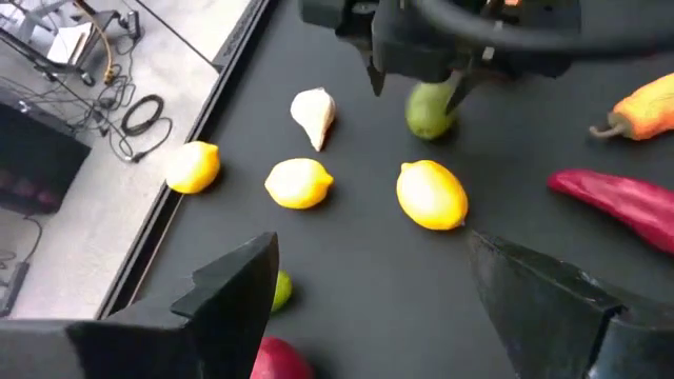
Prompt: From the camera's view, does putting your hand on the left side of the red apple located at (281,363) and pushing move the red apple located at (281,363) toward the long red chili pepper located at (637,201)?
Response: yes

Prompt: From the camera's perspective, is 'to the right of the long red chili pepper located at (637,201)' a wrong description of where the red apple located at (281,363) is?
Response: yes

